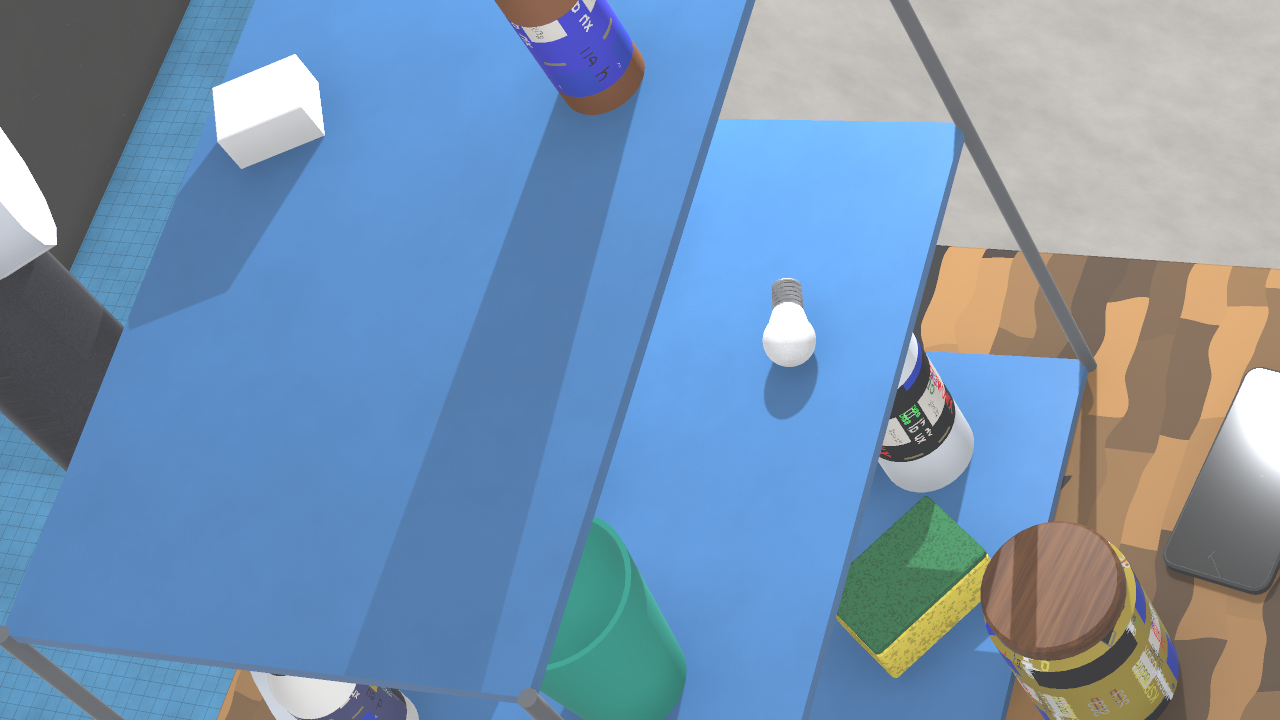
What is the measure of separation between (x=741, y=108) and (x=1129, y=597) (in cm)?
83.9

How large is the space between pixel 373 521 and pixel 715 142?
1.515 feet

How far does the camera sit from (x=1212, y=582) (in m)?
1.74

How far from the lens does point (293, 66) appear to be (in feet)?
4.74

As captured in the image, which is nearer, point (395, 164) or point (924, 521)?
point (395, 164)

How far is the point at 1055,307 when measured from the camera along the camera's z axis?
1.79 metres

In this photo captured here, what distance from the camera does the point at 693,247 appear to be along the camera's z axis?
1668 mm

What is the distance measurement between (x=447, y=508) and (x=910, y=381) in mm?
513

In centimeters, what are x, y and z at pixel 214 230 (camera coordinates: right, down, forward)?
(-20.8, -6.3, 144.5)

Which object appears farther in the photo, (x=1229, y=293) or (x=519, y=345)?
(x=1229, y=293)

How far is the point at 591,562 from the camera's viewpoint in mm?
1503

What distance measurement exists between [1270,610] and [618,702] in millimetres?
446

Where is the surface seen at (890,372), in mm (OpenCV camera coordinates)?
(133, 7, 1573)

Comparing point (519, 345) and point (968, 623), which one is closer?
point (519, 345)

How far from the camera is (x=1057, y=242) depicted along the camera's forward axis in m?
2.41

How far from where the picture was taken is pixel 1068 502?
1.81 metres

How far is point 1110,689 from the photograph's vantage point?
165.7cm

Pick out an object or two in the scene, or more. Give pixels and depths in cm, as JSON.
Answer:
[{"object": "bulb", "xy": [788, 326], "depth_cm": 157.9}, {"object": "sponge", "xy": [912, 586], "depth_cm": 176.2}]
